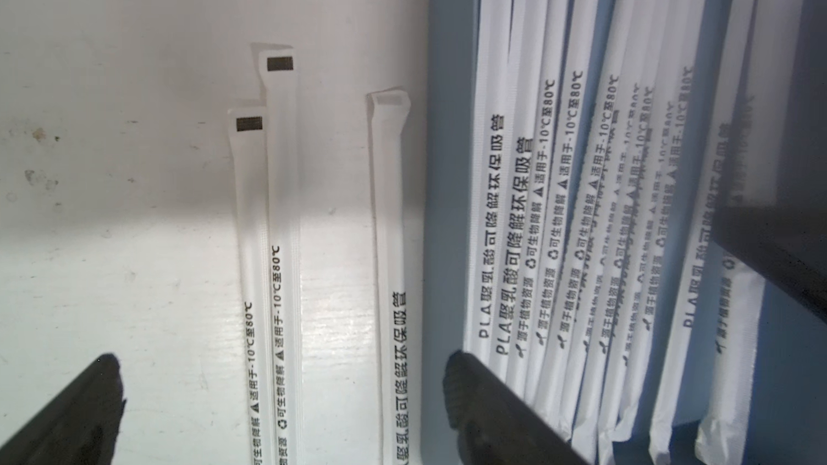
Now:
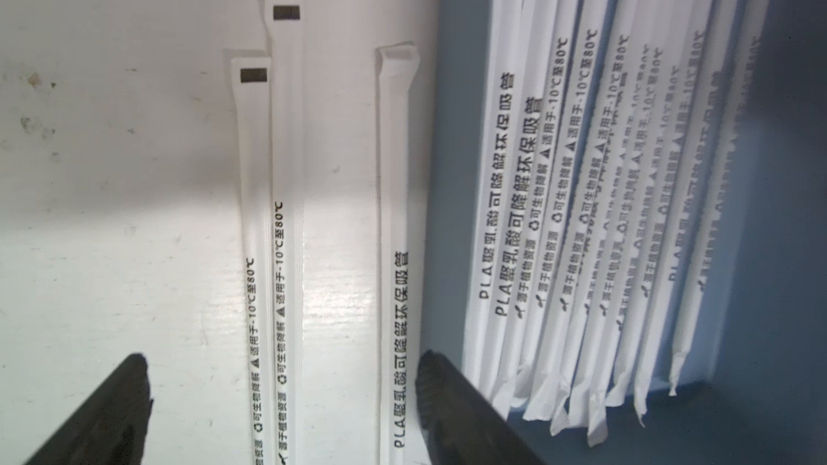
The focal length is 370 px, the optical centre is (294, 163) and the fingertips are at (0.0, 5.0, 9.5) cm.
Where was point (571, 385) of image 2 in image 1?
[572, 425]
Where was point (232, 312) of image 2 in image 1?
[231, 356]
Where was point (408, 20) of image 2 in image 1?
[398, 67]
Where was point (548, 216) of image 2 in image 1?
[544, 253]
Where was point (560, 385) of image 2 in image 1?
[560, 425]
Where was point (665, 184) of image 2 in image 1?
[661, 217]
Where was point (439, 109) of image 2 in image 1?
[431, 151]
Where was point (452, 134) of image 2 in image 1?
[443, 177]
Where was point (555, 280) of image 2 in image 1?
[552, 317]
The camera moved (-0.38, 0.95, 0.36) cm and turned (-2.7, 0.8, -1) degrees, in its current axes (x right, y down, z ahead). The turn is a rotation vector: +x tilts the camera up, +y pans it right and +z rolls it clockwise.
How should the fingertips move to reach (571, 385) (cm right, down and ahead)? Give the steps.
In image 1: (572, 425)
Lens distortion: small, but non-square pixels can throw off triangulation
Depth: about 17.5 cm
Right of the camera: about 13.2 cm
Down from the camera: about 9.9 cm
Offset = (right, down, depth) - fingertips = (13.2, 9.9, 17.5) - (0.0, 5.0, 9.5) = (13.2, 4.9, 8.0) cm
Between the fingers? no
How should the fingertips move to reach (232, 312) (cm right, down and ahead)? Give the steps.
In image 1: (231, 356)
Lens distortion: small, but non-square pixels can throw off triangulation
Depth: about 15.4 cm
Right of the camera: about -2.6 cm
Down from the camera: about 5.8 cm
Offset = (right, down, depth) - fingertips = (-2.6, 5.8, 15.4) - (0.0, 5.0, 9.5) = (-2.6, 0.8, 5.9) cm
Between the fingers? no
